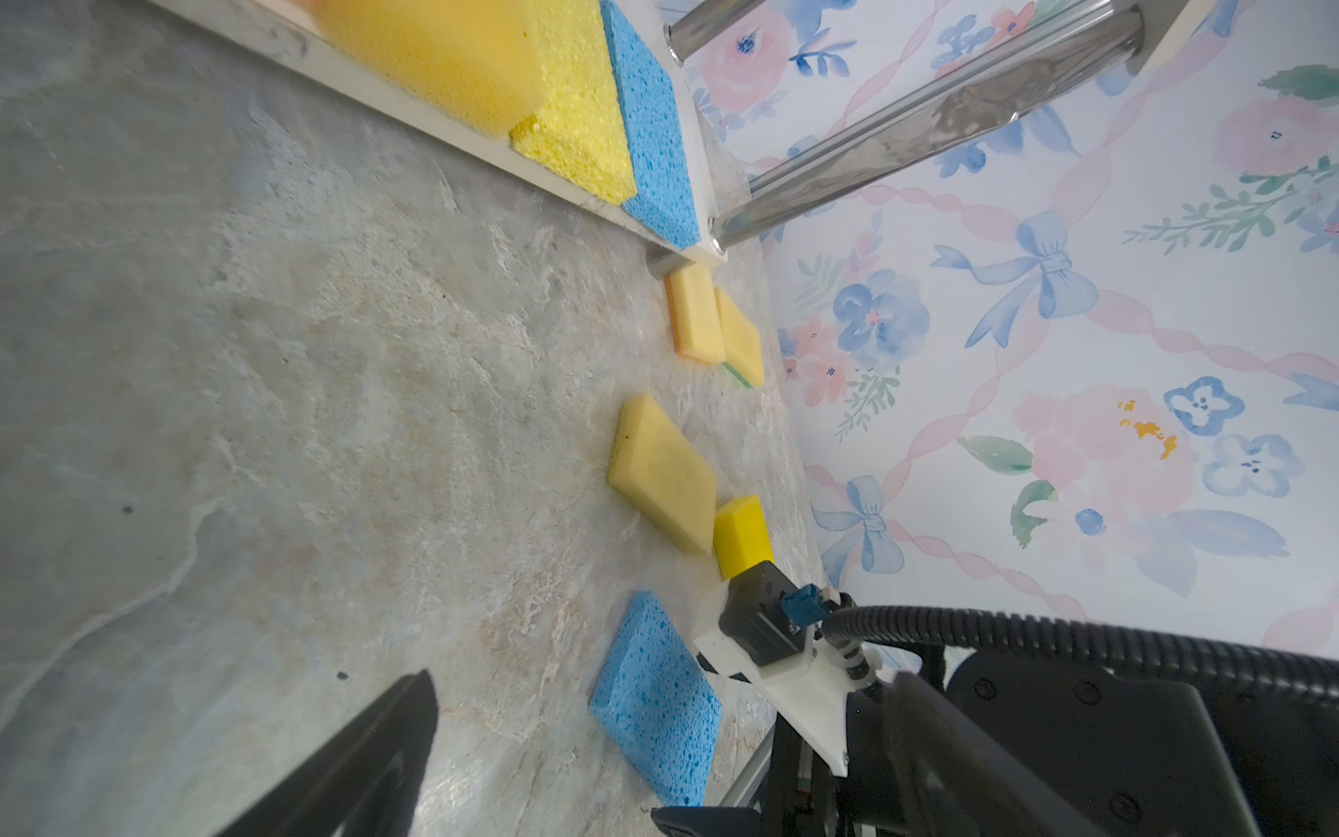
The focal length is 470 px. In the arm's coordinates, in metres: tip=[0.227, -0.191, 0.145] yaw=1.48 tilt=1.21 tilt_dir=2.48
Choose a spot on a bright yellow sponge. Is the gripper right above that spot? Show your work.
Bright yellow sponge: at (453, 47)
Where the gripper would land: (331, 688)
Error right in the picture ≈ -0.051 m (measured parallel to the ground, though from here the point appears right of the landing spot)
Error up in the picture ≈ 0.175 m
Picture right, in the arm's axes = (cos(yaw), sin(yaw)) = (cos(1.48), sin(1.48)) = (0.091, 0.996)
Picture up, in the arm's axes = (-sin(yaw), cos(yaw)) = (-0.996, 0.091)
Move = error right × picture right + error up × picture up = -0.051 × (0.091, 0.996) + 0.175 × (-0.996, 0.091) = (-0.179, -0.035) m
Target = tip + move = (0.227, -0.191) + (-0.179, -0.035) = (0.048, -0.226) m
Length of the move = √((-0.179)² + (-0.035)²) = 0.182 m
Lined up (within 0.02 m)? 0.182 ≥ 0.02, so no
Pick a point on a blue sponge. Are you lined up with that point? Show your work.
Blue sponge: at (653, 702)
Where the gripper would land: (331, 688)
Error right in the picture ≈ 0.181 m
Error up in the picture ≈ -0.013 m
Picture right, in the arm's axes = (cos(yaw), sin(yaw)) = (cos(1.48), sin(1.48)) = (0.091, 0.996)
Picture up, in the arm's axes = (-sin(yaw), cos(yaw)) = (-0.996, 0.091)
Move = error right × picture right + error up × picture up = 0.181 × (0.091, 0.996) + (-0.013) × (-0.996, 0.091) = (0.029, 0.179) m
Target = tip + move = (0.227, -0.191) + (0.029, 0.179) = (0.256, -0.012) m
Length of the move = √(0.029² + 0.179²) = 0.181 m
Lined up (within 0.02 m)? 0.181 ≥ 0.02, so no
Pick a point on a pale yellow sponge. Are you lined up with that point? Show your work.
Pale yellow sponge: at (662, 475)
Where the gripper would land: (331, 688)
Error right in the picture ≈ 0.177 m
Error up in the picture ≈ 0.121 m
Picture right, in the arm's axes = (cos(yaw), sin(yaw)) = (cos(1.48), sin(1.48)) = (0.091, 0.996)
Picture up, in the arm's axes = (-sin(yaw), cos(yaw)) = (-0.996, 0.091)
Move = error right × picture right + error up × picture up = 0.177 × (0.091, 0.996) + 0.121 × (-0.996, 0.091) = (-0.104, 0.187) m
Target = tip + move = (0.227, -0.191) + (-0.104, 0.187) = (0.123, -0.004) m
Length of the move = √((-0.104)² + 0.187²) = 0.214 m
Lined up (within 0.02 m)? 0.214 ≥ 0.02, so no
